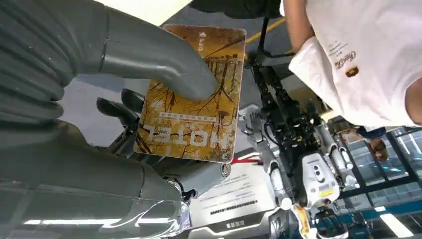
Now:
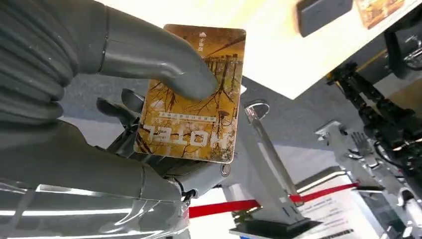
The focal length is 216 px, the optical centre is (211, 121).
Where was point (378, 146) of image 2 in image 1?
[267, 126]
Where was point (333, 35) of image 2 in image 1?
out of view
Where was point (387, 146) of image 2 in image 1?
[273, 127]
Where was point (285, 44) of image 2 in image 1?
out of view
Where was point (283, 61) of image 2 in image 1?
out of view
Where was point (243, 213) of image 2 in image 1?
hidden
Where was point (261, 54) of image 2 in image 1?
out of view
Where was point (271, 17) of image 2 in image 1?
out of view
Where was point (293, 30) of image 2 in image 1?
out of view
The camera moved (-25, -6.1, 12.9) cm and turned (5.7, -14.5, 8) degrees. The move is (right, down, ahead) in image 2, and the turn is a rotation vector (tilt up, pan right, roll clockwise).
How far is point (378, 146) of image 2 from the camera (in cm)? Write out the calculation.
In image 1: (267, 126)
Lens distortion: small
Corrected for the turn = (267, 126) rotated by (-5.7, 14.5, -8) degrees = (333, 136)
Disparity in x = 333 - 378 = -45 px
Pixels from centre = 333 - 211 = 122 px
Depth = (focal length * move right - pixels from centre * move ahead) / disparity = (216 * (-25) - 122 * 12.9) / (-45) = (-5400 - 1573.8) / (-45) = -6973.8 / (-45) = 155.0 cm
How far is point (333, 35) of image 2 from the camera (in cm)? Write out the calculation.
In image 1: out of view, so can't triangulate
Depth by eye: about 32.7 cm
